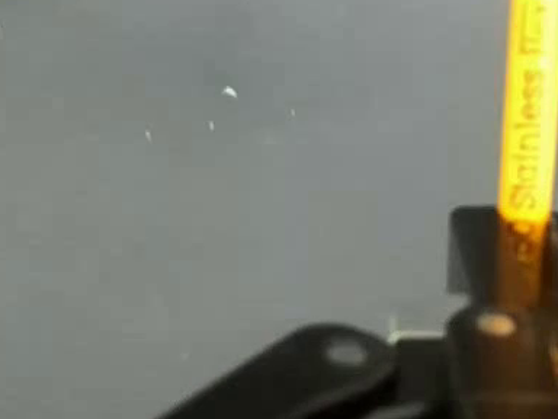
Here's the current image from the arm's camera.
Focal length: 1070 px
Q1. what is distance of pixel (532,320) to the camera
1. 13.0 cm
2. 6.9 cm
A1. 1. 13.0 cm

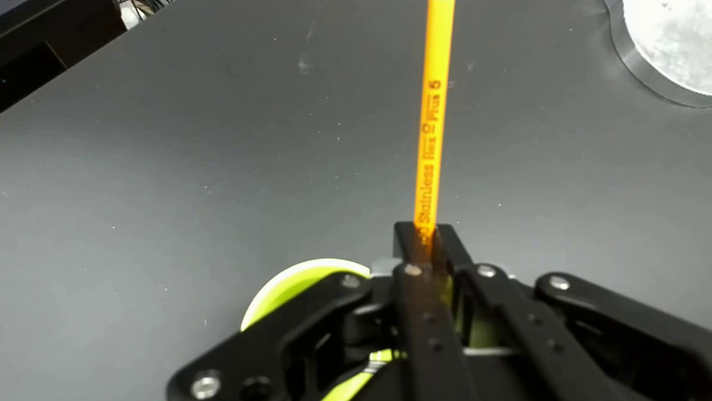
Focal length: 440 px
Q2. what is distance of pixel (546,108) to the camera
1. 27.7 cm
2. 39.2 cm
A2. 2. 39.2 cm

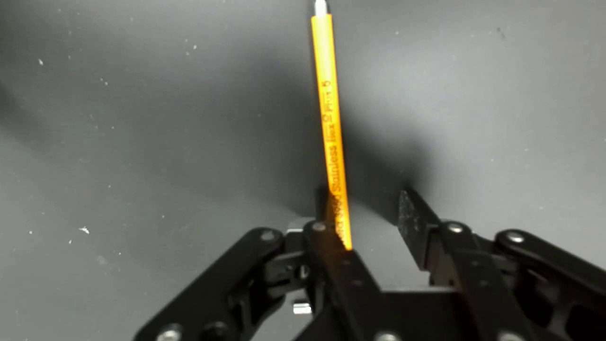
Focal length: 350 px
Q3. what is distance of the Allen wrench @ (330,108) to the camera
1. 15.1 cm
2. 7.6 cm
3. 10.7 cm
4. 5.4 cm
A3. 1. 15.1 cm

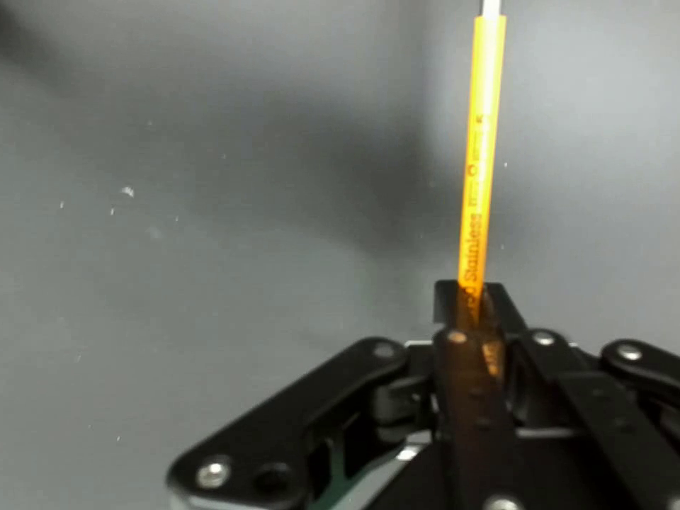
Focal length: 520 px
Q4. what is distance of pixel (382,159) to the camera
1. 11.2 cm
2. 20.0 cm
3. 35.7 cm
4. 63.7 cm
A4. 2. 20.0 cm

